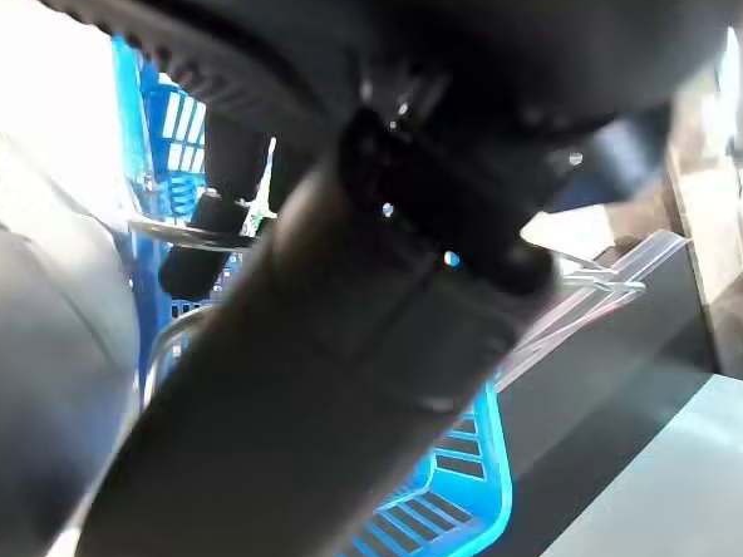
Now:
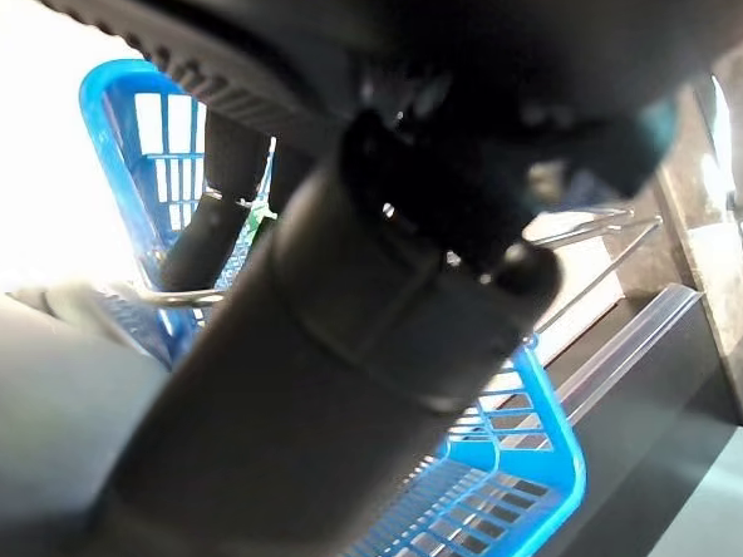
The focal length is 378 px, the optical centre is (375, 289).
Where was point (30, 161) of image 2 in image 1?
out of view
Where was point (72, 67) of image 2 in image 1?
out of view
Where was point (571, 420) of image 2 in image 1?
hidden
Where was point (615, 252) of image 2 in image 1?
hidden
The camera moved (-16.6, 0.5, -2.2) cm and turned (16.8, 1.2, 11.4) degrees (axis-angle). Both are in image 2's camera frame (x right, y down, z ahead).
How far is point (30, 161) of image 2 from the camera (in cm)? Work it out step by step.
In image 1: out of view, so can't triangulate
Estimated depth: about 44.3 cm
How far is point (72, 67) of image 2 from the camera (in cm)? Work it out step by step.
In image 1: out of view, so can't triangulate
Estimated depth: about 46.0 cm
